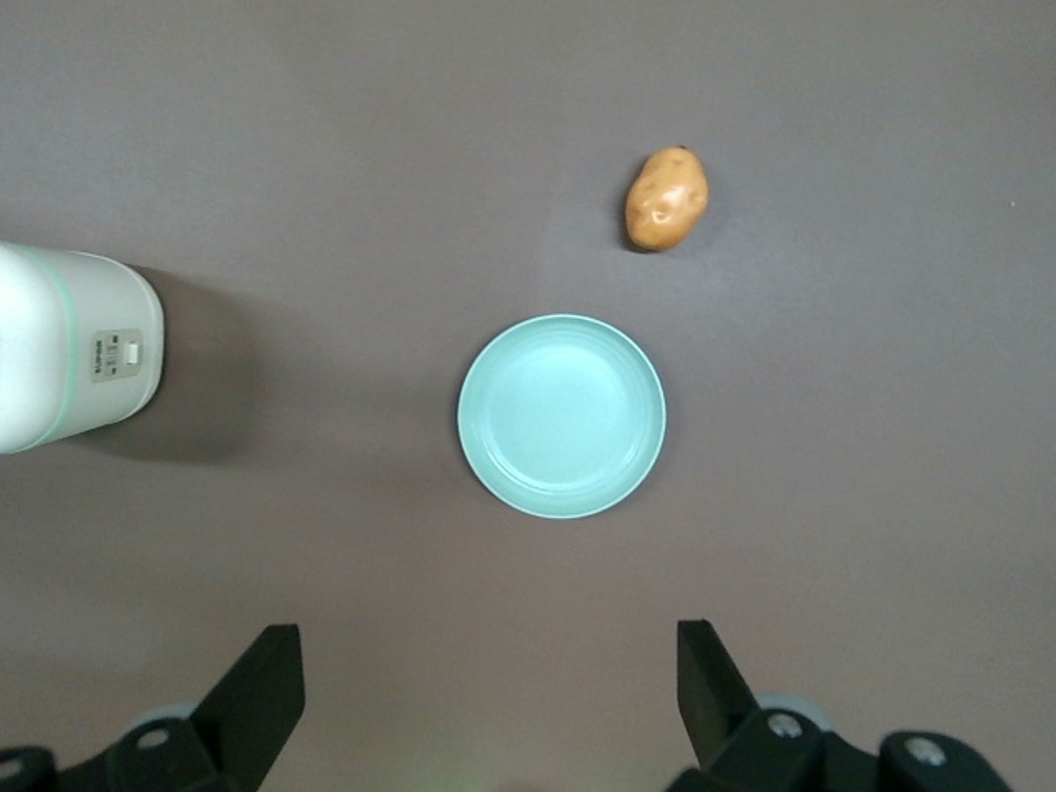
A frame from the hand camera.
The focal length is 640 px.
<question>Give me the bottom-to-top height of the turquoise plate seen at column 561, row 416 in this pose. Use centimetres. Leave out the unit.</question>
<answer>2.1</answer>
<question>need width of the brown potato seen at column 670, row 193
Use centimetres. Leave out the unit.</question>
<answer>6.4</answer>
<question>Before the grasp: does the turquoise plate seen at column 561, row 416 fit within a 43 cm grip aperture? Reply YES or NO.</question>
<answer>YES</answer>
